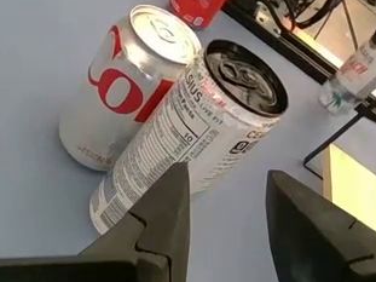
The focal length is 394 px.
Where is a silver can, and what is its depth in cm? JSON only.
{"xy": [124, 81], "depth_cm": 25.2}
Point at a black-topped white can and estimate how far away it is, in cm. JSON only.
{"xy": [194, 130], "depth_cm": 20.2}
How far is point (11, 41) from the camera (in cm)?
35.0
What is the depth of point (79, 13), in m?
0.432
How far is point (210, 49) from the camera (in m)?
0.207
